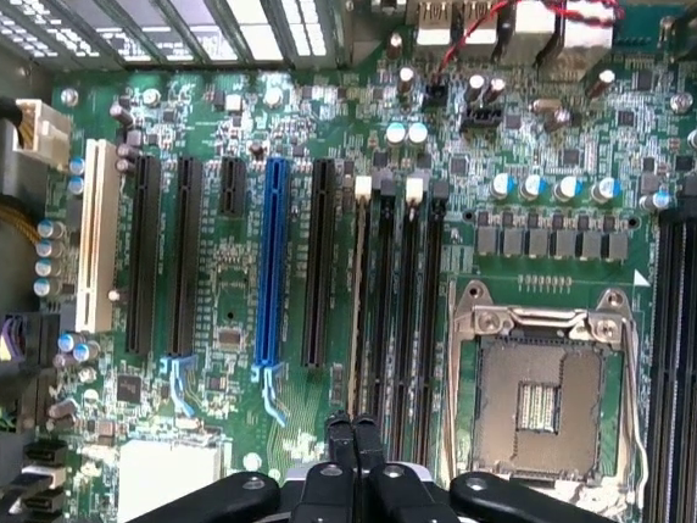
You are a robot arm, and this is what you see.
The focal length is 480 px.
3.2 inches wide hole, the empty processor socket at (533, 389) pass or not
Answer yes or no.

Yes.

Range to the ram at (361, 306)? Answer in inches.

About 8.2 inches.

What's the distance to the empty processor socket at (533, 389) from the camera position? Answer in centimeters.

About 20.0 centimeters.

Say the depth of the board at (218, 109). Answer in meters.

About 0.219 meters.

